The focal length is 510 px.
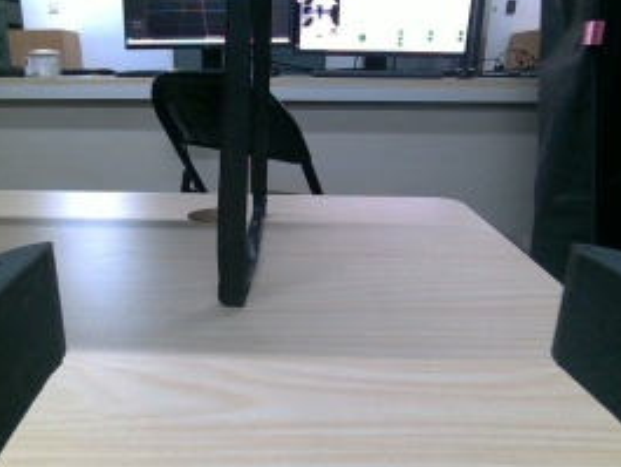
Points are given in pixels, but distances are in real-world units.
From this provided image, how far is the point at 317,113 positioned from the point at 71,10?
3.309 metres

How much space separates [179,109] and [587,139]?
0.944m

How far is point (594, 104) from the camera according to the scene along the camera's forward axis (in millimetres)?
1223

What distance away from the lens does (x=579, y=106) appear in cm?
123.9

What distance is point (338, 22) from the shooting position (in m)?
1.783

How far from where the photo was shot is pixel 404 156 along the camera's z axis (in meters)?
1.623

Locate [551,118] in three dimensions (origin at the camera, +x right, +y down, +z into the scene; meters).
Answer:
(0.580, -0.279, 1.288)

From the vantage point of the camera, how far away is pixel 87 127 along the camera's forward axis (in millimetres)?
1556

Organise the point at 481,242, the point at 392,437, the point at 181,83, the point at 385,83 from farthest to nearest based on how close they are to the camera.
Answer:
the point at 385,83
the point at 181,83
the point at 481,242
the point at 392,437

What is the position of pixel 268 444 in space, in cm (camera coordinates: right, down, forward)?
(-1.7, 8.4, 20.4)

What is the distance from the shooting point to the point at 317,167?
1631 mm

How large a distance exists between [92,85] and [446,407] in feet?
5.091

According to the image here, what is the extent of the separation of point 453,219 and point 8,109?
5.052 ft

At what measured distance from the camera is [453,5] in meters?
1.736

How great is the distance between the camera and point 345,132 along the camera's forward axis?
1596 mm

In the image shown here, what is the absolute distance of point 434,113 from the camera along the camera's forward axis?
62.35 inches

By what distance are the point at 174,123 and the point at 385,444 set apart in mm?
1087

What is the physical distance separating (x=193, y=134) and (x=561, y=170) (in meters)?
0.883

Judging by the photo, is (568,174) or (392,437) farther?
(568,174)

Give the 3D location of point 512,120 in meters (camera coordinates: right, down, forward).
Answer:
(0.604, -0.341, 1.599)

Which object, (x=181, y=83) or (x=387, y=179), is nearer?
(x=181, y=83)

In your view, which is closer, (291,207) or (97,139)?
(291,207)

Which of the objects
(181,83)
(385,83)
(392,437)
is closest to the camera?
(392,437)
